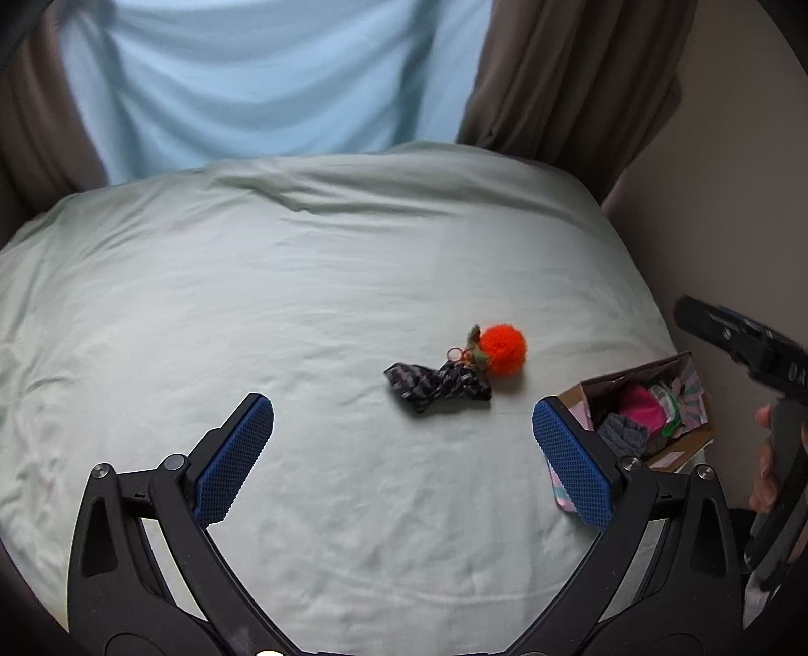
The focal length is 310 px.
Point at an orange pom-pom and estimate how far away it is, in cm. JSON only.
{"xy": [503, 342], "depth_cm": 39.0}
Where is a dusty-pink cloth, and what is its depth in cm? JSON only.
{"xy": [638, 404], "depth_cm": 35.8}
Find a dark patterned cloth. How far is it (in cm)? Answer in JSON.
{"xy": [419, 386], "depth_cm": 37.0}
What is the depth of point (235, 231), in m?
0.478
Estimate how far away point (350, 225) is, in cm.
52.4
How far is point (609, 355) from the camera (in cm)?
47.1
